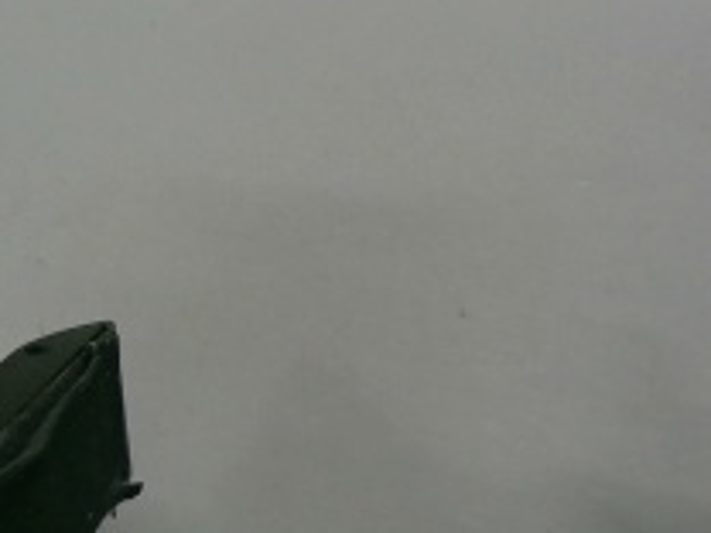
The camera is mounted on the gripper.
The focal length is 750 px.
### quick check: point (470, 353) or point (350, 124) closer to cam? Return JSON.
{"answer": "point (470, 353)"}

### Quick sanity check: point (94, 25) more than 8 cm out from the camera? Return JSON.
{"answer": true}

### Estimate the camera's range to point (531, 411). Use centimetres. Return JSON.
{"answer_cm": 12.9}

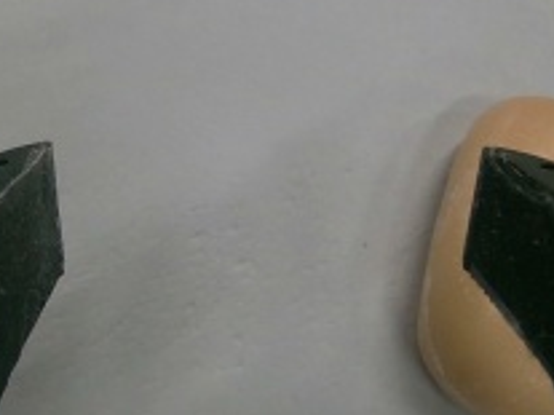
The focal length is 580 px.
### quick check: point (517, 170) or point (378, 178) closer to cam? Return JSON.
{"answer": "point (517, 170)"}

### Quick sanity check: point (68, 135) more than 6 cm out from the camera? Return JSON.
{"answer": true}

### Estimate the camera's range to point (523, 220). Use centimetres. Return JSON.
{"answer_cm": 9.3}

